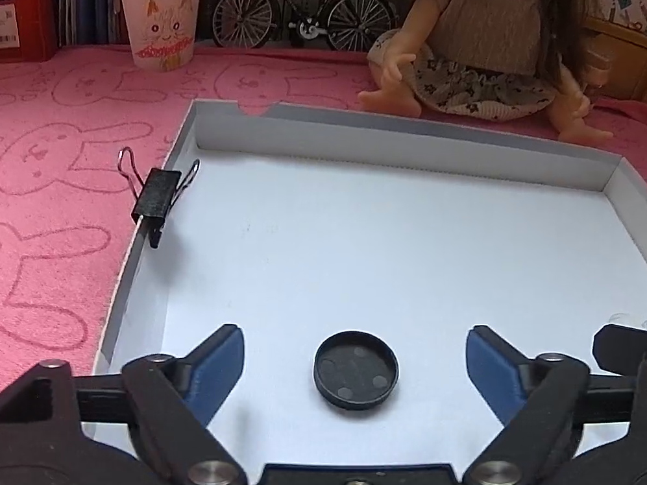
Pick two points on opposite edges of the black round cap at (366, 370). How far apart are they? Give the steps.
Actual size ~ 3.5 cm
Edges: (313, 370), (398, 370)
Size in the image = 398 - 313 = 85 px
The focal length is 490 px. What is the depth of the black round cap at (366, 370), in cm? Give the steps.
Distance from the camera = focal length * actual size / size in the image = 490 * 3.5 / 85 = 20.2 cm
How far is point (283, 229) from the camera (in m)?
0.252
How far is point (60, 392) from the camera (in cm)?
7.5
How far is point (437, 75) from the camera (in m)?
0.386
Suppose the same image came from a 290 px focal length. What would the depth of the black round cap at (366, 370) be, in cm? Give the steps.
Distance from the camera = focal length * actual size / size in the image = 290 * 3.5 / 85 = 11.9 cm
